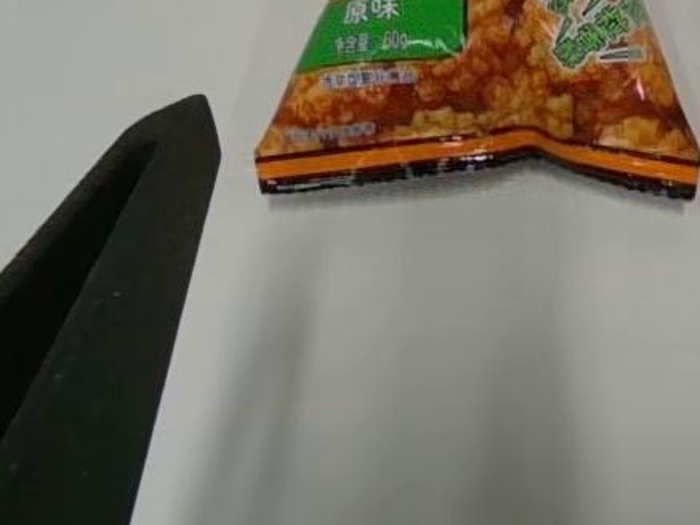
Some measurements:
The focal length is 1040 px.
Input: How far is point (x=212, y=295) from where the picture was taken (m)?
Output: 0.25 metres from the camera.
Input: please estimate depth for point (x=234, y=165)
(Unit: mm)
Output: It's 277 millimetres away.
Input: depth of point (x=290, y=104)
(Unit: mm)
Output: 243 millimetres or so.
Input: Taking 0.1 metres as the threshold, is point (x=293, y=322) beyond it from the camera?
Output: Yep.
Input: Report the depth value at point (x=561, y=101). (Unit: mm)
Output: I'd say 226 millimetres.
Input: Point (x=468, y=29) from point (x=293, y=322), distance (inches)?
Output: It comes to 3 inches.
